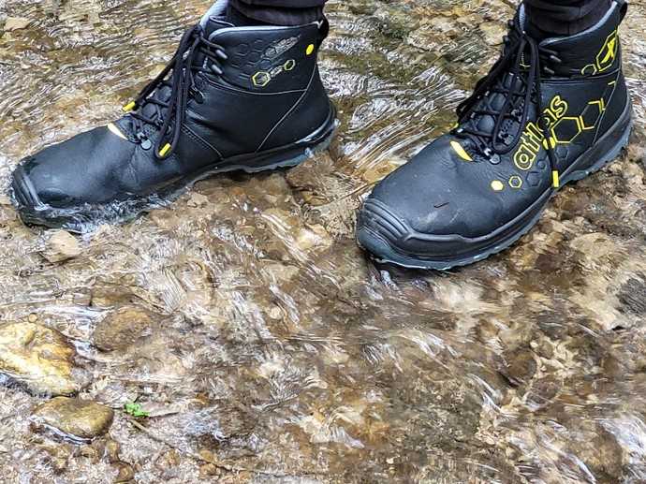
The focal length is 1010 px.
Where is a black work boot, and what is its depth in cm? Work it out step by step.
Pixel: (189, 126)
Endpoints: (21, 211), (327, 28)
Apparent span = √((327 − 21)² + (211 − 28)²) = 357 px
Actual span ≈ 33.0 cm
Depth = focal length × actual span / apparent span = 1010 × 33.0 / 357 = 93.4 cm
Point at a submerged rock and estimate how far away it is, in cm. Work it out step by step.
Pixel: (75, 417)
Endpoints: (34, 411), (111, 421)
Apparent span = √((111 − 34)² + (421 − 411)²) = 78 px
Actual span ≈ 5.9 cm
Depth = focal length × actual span / apparent span = 1010 × 5.9 / 78 = 76.4 cm
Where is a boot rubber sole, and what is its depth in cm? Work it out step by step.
Pixel: (169, 191)
Endpoints: (23, 219), (330, 143)
Apparent span = √((330 − 23)² + (219 − 143)²) = 316 px
Actual span ≈ 29.3 cm
Depth = focal length × actual span / apparent span = 1010 × 29.3 / 316 = 93.6 cm
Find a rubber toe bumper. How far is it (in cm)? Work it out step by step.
Pixel: (407, 241)
Endpoints: (357, 223), (474, 261)
Apparent span = √((474 − 357)² + (261 − 223)²) = 123 px
Actual span ≈ 10.9 cm
Depth = focal length × actual span / apparent span = 1010 × 10.9 / 123 = 89.5 cm
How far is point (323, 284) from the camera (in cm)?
89.9
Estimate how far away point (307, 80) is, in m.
0.971
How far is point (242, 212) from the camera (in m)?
0.954
